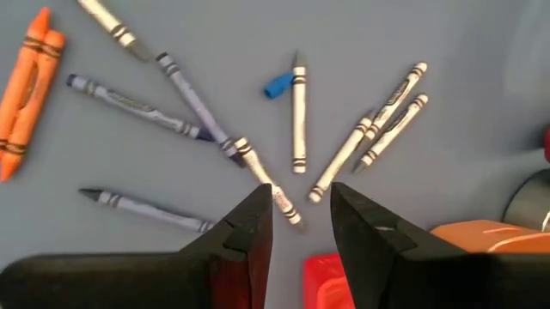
Taking point [331, 75] as the reference, how far behind it is point [536, 208] in depth? -> about 4.5 centimetres
the camera and point [346, 142] more than 50 centimetres apart? -> no
I'd like the distance from the camera to point [271, 202]. -> about 9.1 centimetres
Could you work out the distance between point [346, 142] and point [331, 75]? -> about 5.4 centimetres
